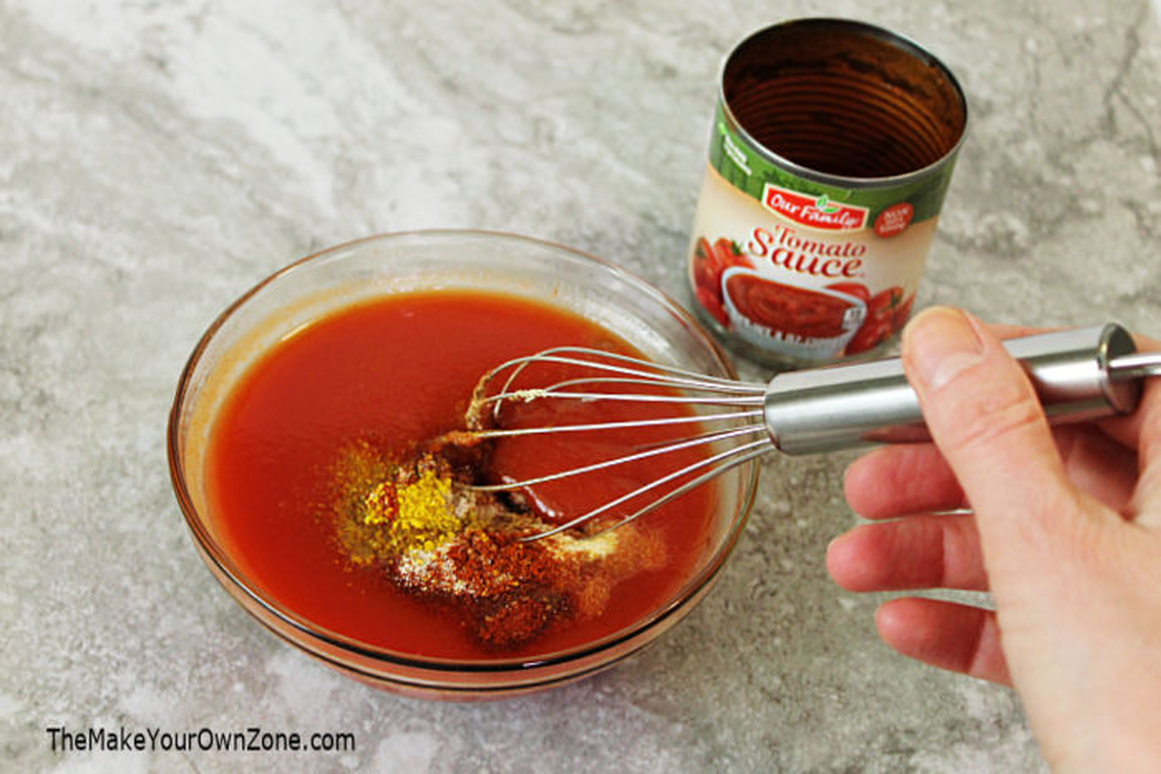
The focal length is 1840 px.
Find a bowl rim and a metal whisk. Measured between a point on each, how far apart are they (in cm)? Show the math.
Bowl rim: pixel (405, 657), depth: about 46.1 cm
Metal whisk: pixel (793, 403), depth: about 44.8 cm
Offset across the image: about 11.5 cm
Depth offset = 46.1 - 44.8 = 1.3 cm
Straight-line distance = sqrt(offset across the image^2 + depth offset^2) = sqrt(11.5^2 + 1.3^2) = 11.6 cm
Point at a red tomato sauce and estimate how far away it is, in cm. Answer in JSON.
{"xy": [407, 406], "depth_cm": 53.4}
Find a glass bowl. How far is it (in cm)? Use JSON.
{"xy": [412, 275], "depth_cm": 58.2}
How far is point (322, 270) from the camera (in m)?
0.568
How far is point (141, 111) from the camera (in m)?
0.656
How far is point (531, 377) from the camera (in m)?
0.552
